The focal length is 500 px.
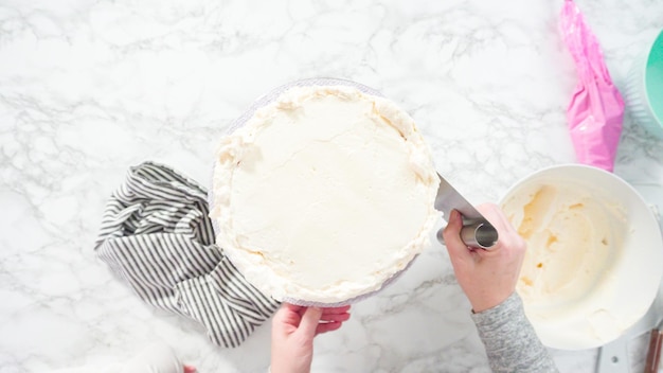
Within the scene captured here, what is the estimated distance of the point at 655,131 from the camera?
0.84 metres

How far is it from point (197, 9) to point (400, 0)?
0.35m

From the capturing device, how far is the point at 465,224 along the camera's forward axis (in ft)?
2.19

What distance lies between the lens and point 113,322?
0.85 m

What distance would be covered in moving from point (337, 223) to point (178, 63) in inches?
18.2

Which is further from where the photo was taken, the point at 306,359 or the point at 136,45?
the point at 136,45

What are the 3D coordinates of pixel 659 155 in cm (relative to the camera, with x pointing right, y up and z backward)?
(58, 6, -88)

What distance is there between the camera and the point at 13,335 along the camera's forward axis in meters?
0.86

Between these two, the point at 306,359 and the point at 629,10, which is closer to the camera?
the point at 306,359

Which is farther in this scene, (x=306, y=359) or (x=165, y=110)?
(x=165, y=110)

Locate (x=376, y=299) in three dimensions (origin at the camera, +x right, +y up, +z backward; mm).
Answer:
(77, -193, -851)

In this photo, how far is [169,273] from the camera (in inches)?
32.3

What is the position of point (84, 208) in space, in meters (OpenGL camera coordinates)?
(-0.43, -0.04, -0.86)

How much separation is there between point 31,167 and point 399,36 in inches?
26.7

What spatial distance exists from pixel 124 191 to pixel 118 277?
0.15 metres

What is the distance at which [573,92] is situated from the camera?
87 centimetres

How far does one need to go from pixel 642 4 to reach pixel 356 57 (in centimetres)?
52

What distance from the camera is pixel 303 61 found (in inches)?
33.8

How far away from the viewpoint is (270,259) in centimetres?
57

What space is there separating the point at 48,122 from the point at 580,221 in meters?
0.93

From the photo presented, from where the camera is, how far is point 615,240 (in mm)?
840
